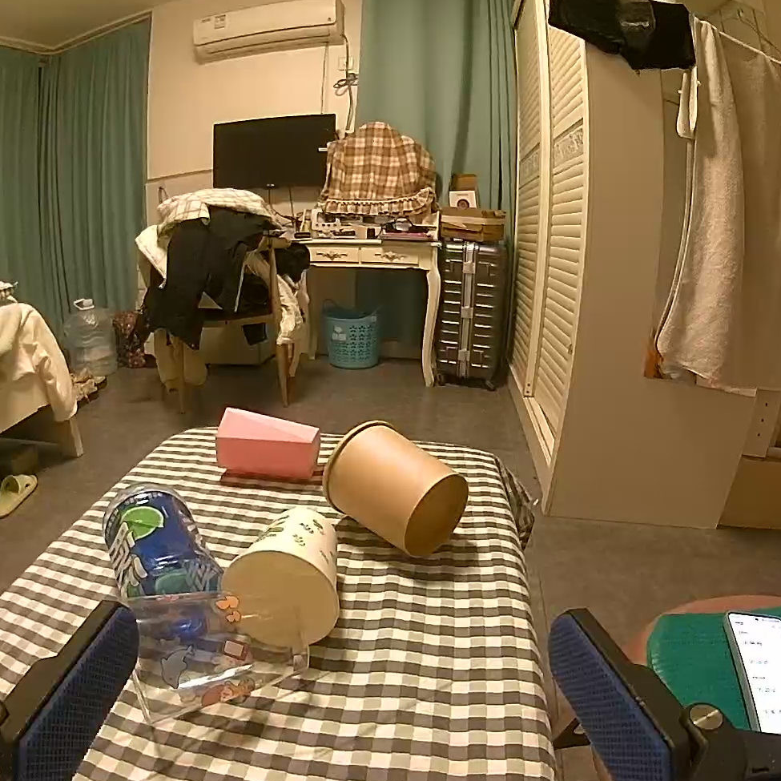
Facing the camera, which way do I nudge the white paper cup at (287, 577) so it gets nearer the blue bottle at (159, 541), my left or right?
Right
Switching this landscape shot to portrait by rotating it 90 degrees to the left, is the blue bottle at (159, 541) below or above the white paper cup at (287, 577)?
Below
